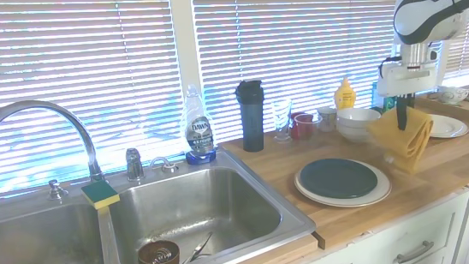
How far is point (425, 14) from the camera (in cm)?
69.8
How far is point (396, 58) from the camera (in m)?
0.87
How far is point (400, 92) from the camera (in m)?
0.88
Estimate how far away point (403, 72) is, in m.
0.87
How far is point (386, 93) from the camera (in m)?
0.86
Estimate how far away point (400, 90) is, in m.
0.88
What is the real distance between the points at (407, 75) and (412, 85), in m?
0.03
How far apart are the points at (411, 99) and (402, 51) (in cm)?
13.6
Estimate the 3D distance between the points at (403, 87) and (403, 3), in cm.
21.7
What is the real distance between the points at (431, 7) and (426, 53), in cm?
19.2
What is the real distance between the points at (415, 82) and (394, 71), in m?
0.09
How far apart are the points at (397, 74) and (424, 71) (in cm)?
10.6
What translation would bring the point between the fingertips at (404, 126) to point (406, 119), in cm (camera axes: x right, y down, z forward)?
0.0, -1.7, -1.8
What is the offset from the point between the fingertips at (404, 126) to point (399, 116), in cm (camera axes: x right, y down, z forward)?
-1.8, -2.8, -0.9
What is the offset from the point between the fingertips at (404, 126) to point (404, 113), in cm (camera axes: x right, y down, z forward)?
-1.1, -3.2, -2.8
